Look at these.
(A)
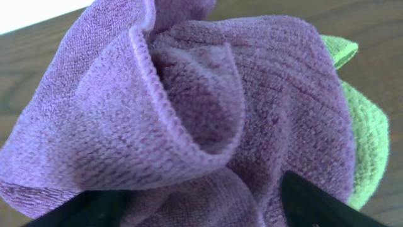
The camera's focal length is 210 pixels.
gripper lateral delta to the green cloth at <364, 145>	4 inches to the right.
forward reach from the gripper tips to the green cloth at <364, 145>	1 inch.
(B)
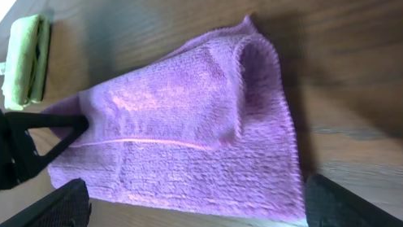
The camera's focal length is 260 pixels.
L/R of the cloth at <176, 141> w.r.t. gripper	Left.
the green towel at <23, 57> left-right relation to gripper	Left.
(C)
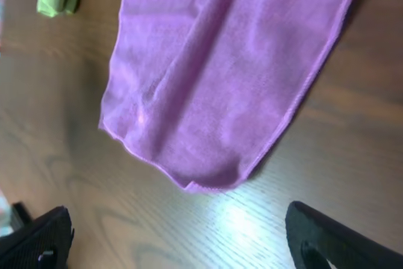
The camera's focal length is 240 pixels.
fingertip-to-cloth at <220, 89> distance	6 inches.
